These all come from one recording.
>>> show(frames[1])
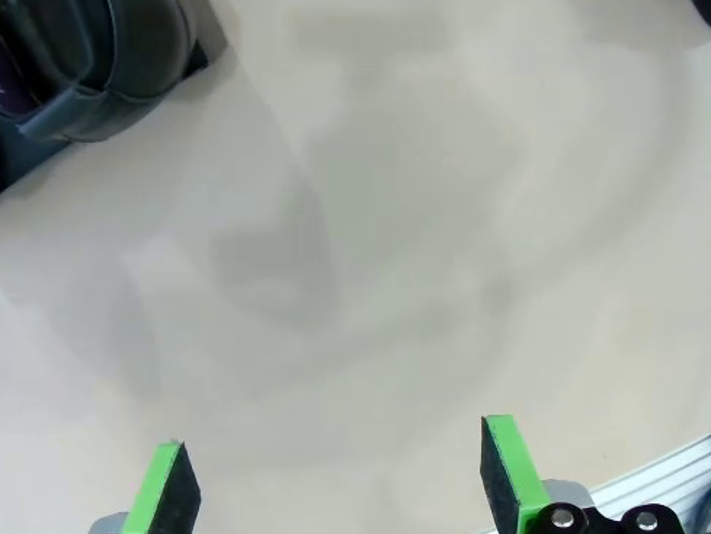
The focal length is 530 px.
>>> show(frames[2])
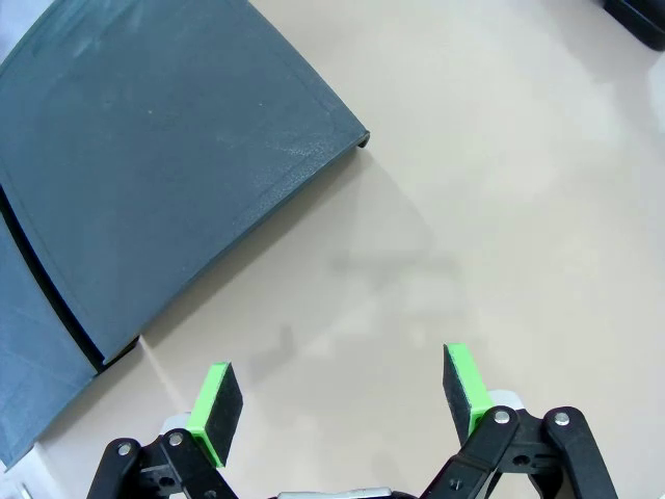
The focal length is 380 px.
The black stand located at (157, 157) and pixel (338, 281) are 138 millimetres apart.
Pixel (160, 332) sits 266 millimetres from the camera.
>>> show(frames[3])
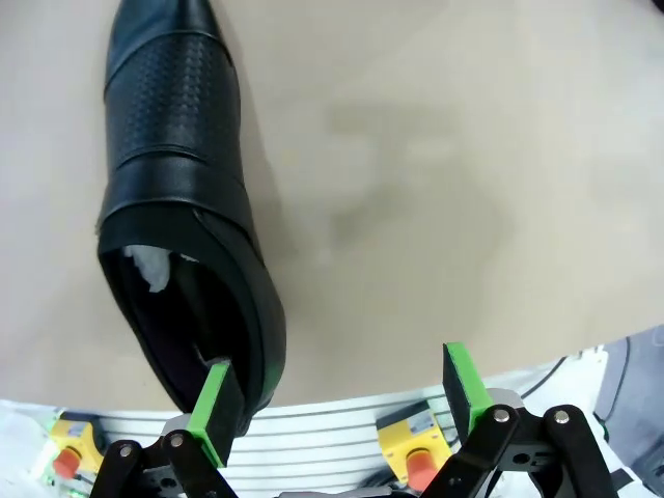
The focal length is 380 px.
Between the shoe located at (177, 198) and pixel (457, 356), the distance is 123 millimetres.
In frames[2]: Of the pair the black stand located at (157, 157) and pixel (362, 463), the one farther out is pixel (362, 463).
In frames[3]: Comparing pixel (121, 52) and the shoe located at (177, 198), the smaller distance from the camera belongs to the shoe located at (177, 198).
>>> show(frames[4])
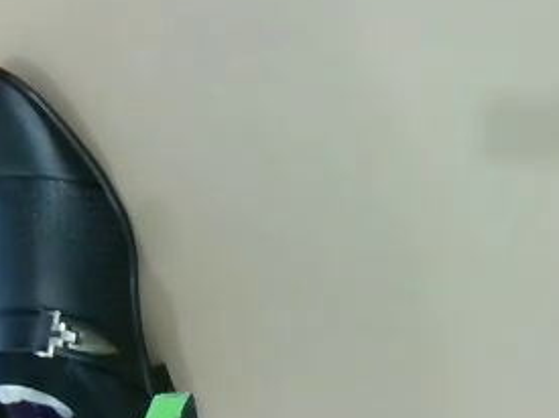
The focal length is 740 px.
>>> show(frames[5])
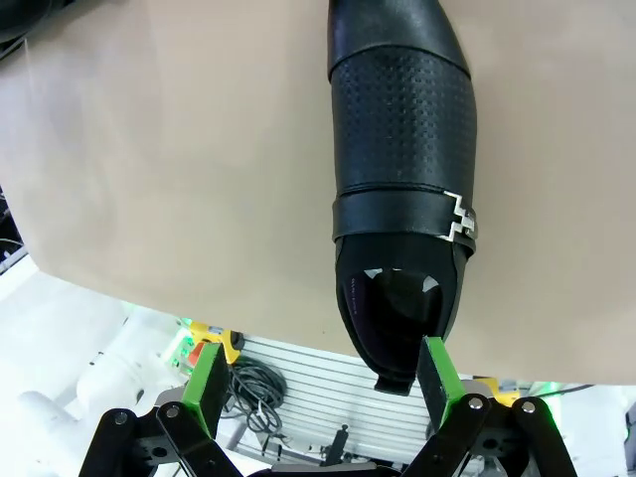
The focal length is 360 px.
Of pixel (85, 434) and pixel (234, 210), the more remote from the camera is pixel (85, 434).
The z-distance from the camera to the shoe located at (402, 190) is 174 millimetres.
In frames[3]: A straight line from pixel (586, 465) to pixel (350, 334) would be 199 millimetres long.
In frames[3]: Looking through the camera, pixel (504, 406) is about 95 millimetres away.
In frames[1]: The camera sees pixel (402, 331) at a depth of 324 millimetres.
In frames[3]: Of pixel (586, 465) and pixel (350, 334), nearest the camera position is pixel (586, 465).
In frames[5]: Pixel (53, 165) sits 377 millimetres from the camera.
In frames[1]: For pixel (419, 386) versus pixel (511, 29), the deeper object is pixel (419, 386).
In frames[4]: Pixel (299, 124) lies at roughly 376 millimetres from the camera.
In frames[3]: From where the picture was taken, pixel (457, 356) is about 123 millimetres away.
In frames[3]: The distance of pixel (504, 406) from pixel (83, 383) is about 329 millimetres.
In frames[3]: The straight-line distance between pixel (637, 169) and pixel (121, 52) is 378 millimetres.
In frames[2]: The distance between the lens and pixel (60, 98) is 192 millimetres.
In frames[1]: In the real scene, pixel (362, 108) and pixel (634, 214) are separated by 181 millimetres, point to point.
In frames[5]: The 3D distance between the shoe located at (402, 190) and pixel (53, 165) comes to 444 millimetres.
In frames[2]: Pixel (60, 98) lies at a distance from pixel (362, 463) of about 325 millimetres.
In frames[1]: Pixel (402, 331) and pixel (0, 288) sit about 280 millimetres from each other.
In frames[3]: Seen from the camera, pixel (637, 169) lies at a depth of 230 millimetres.
